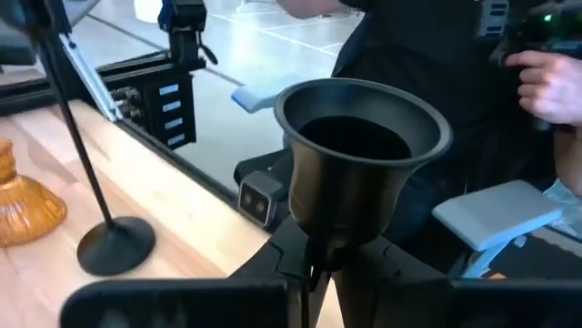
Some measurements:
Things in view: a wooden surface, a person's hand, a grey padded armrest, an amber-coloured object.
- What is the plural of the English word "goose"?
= The plural of "goose" is "geese".
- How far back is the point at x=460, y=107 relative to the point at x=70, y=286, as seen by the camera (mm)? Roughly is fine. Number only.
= 243
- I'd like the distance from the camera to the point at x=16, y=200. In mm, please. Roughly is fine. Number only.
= 284
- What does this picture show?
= A gripper holds a dark, cup-shaped object with a flared rim above a light wooden surface, with a person in dark clothing behind it.
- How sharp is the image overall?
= Somewhat soft and blurry
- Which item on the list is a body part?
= Hand
